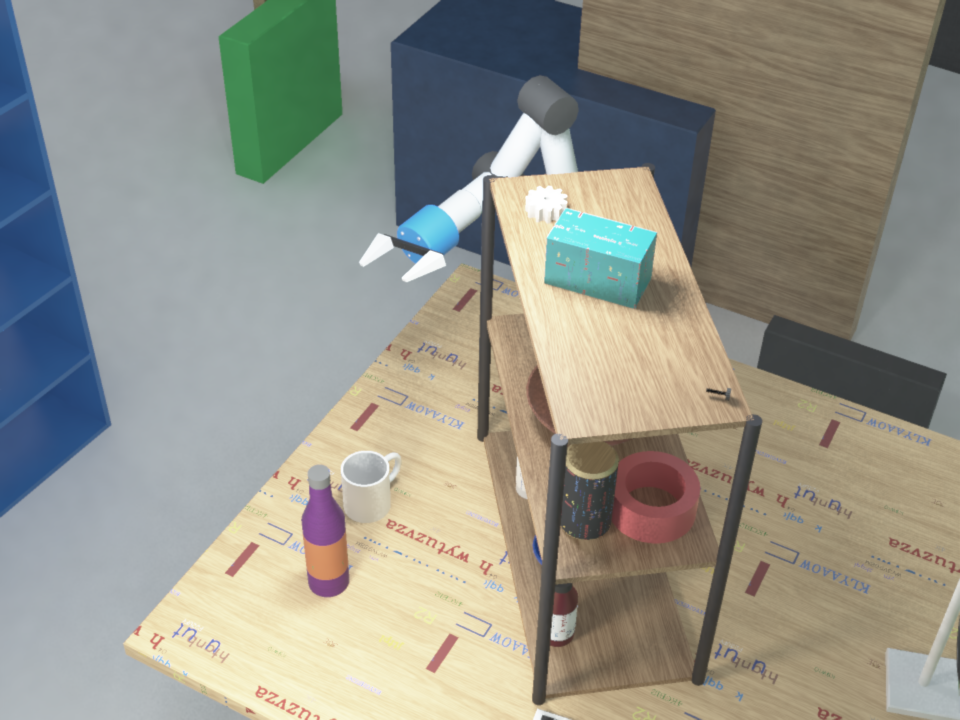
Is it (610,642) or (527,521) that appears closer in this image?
(610,642)

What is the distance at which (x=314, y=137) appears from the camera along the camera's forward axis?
14.164 ft

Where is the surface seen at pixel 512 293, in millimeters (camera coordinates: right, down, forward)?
(58, -119, 2466)

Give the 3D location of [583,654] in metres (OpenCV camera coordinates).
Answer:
(0.142, 0.405, 1.889)

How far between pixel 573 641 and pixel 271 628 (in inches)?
16.63

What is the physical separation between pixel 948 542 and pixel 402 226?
37.07 inches

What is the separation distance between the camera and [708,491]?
83.67 inches

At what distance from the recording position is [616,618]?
1934 mm

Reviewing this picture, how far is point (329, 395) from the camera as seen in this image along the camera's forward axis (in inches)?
137.20

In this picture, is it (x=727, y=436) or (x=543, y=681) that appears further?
(x=727, y=436)

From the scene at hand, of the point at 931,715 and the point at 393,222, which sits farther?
the point at 393,222

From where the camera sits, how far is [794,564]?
2023 mm

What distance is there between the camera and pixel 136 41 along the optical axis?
186.93 inches

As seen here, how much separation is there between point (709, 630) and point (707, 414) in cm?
38.3

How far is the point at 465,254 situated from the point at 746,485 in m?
2.390

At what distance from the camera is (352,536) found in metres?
2.048

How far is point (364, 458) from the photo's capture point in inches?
81.51
